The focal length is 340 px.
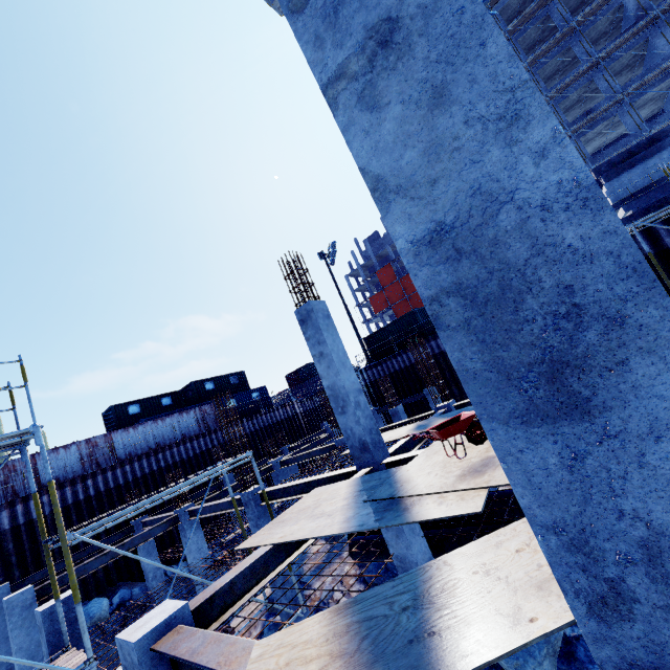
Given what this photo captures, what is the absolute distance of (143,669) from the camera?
3490 mm

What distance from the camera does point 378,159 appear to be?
134 centimetres

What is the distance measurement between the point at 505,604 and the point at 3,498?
26084 mm

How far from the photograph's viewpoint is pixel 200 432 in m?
27.5

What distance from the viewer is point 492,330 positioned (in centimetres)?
114

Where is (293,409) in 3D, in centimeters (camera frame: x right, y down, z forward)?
(-403, 729, 3262)

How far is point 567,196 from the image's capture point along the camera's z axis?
987 mm

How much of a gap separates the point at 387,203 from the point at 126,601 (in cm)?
2211

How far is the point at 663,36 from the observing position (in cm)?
2686

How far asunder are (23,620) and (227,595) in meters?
9.78

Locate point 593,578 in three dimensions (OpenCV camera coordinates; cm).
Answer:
(80, 75, 104)

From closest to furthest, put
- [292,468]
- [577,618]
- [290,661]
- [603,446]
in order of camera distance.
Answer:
[603,446], [577,618], [290,661], [292,468]

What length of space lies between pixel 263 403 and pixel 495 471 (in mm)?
30850

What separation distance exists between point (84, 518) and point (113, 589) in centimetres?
406

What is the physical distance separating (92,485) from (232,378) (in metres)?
16.4

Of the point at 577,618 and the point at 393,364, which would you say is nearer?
the point at 577,618

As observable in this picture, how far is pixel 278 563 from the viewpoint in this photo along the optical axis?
5.25 metres

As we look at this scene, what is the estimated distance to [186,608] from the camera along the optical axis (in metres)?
3.96

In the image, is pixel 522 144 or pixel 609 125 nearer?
pixel 522 144

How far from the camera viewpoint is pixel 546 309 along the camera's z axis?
3.43ft

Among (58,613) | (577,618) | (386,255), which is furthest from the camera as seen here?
(386,255)

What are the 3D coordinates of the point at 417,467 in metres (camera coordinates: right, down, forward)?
(1.41, 2.28, 5.76)
